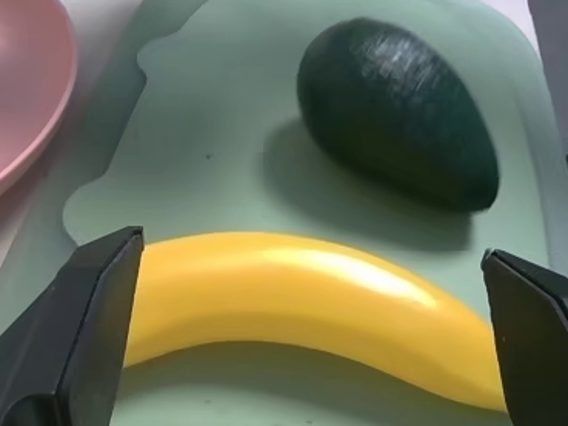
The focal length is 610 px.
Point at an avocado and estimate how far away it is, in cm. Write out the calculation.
Location: (388, 109)
Opposite edges: (301, 66), (493, 148)
Span in pixels = √((493 - 301)² + (148 - 66)²) = 209 px
True span ≈ 7.4 cm
Depth = focal length × true span / span in pixels = 610 × 7.4 / 209 = 21.6 cm
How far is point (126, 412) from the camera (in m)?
0.178
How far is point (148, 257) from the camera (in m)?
0.171
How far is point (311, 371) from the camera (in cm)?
18.9
